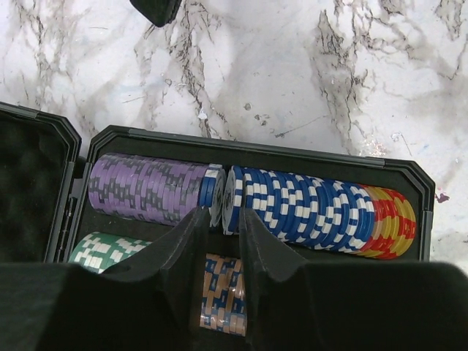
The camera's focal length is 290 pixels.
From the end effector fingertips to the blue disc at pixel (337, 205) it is 0.06m.
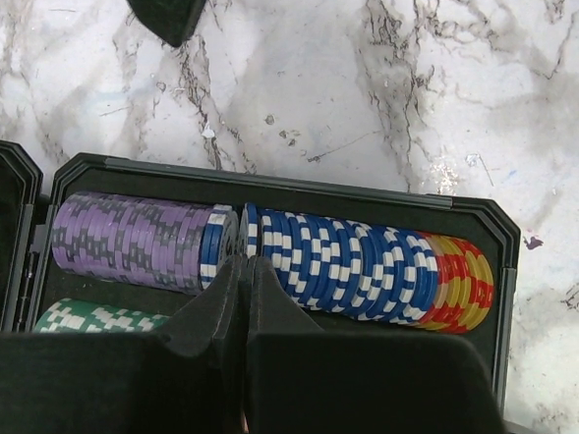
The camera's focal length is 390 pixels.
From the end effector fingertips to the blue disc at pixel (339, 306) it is 0.04m.
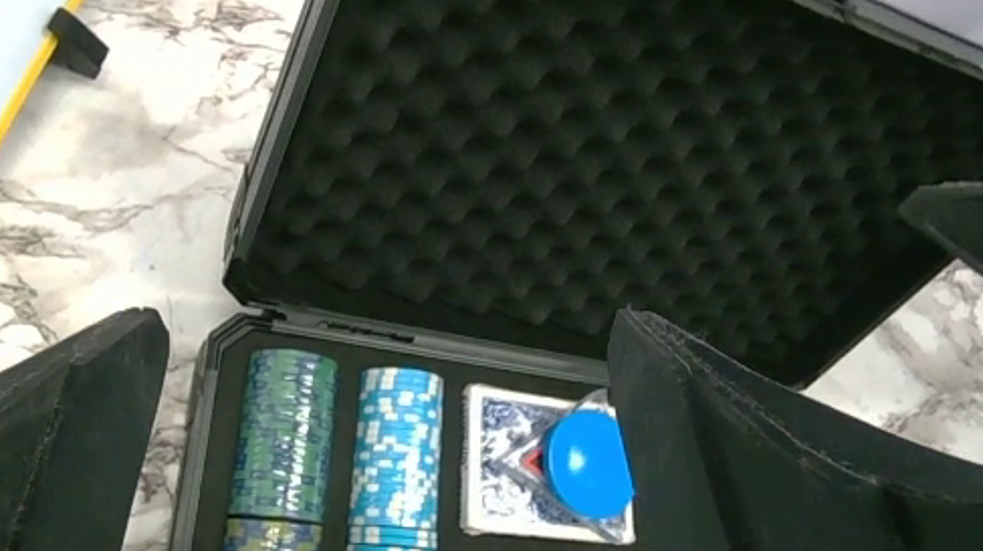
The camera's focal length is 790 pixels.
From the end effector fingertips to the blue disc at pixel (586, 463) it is 0.25m.
